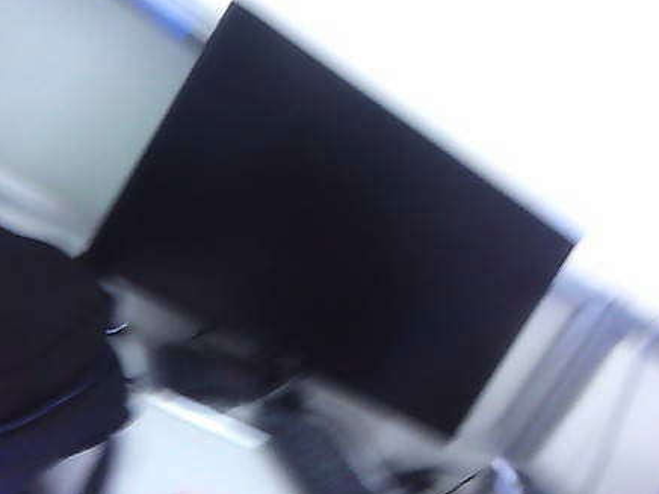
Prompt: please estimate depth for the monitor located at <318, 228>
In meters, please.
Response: approximately 0.774 meters

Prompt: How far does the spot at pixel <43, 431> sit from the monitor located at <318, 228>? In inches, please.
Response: approximately 16.7 inches

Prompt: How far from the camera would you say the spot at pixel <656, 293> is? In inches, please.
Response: approximately 41.4 inches

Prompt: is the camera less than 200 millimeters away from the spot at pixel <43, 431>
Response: nope

